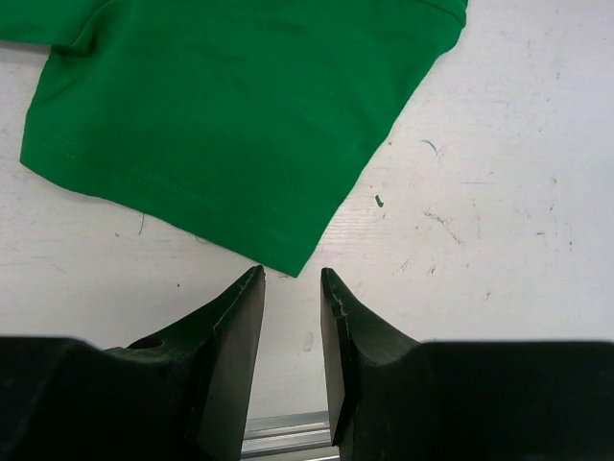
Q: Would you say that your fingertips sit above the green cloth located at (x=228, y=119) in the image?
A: No
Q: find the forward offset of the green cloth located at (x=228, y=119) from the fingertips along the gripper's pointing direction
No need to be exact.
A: 9 cm
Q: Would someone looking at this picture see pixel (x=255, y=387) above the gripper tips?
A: No
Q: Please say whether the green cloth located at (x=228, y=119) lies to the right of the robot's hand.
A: No
